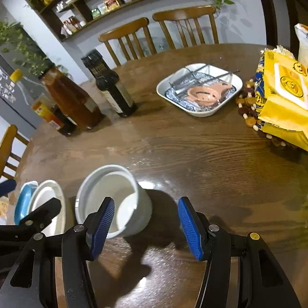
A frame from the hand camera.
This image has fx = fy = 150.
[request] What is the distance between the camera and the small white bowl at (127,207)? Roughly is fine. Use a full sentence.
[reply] Relative to the camera, the small white bowl at (127,207) sits at a depth of 0.19 m.
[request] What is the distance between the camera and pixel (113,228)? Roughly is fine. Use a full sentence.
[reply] Relative to the camera, pixel (113,228) sits at a depth of 0.17 m.
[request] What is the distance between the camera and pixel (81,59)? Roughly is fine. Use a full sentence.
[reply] Relative to the camera, pixel (81,59) sits at a depth of 0.19 m.
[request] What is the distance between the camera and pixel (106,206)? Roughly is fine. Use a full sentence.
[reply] Relative to the camera, pixel (106,206) sits at a depth of 0.10 m.
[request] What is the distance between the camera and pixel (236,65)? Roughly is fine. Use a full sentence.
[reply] Relative to the camera, pixel (236,65) sits at a depth of 0.28 m.
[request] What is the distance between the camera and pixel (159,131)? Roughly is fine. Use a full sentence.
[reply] Relative to the camera, pixel (159,131) sits at a depth of 0.24 m.
